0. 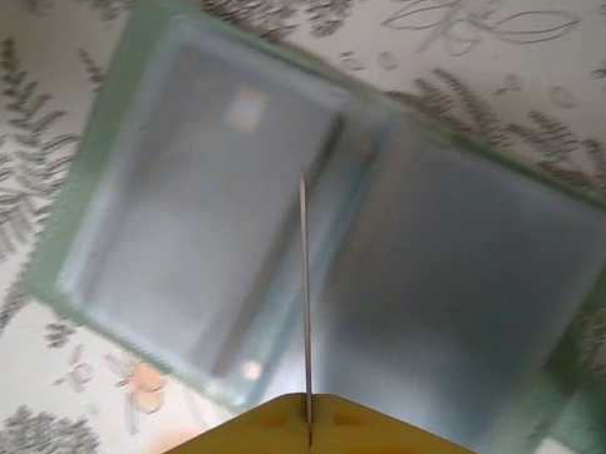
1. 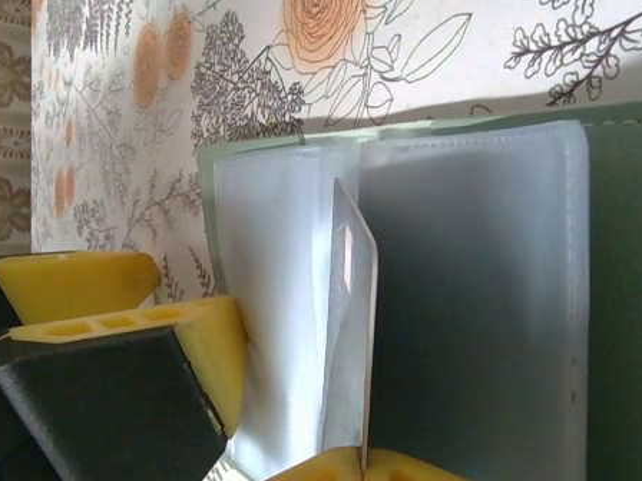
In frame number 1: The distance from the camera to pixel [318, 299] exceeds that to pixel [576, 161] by 5.7 cm.
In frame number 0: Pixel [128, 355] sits 15.9 cm from the camera.
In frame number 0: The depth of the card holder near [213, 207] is 15.1 cm.
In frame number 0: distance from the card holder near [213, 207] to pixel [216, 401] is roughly 6.1 cm
